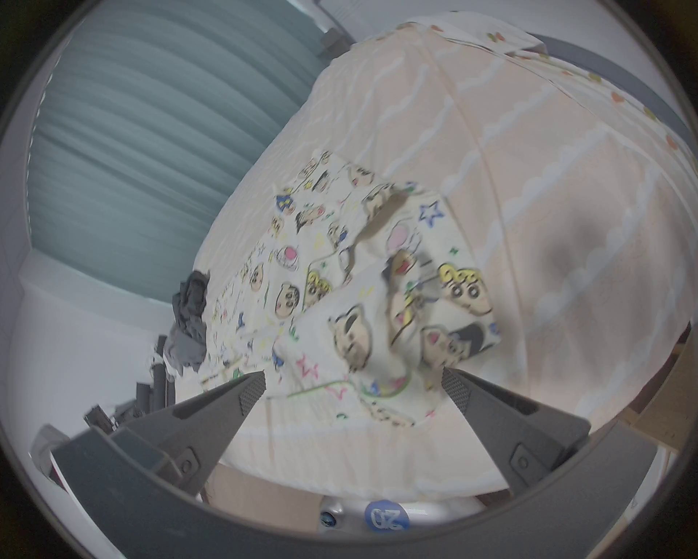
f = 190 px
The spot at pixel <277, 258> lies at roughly 29.6cm from the camera.
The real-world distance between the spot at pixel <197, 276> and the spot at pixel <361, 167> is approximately 80.4cm.
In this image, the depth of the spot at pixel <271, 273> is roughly 29.2cm.
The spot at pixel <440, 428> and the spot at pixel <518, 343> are 8.1cm apart.
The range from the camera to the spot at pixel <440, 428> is 10.7cm.
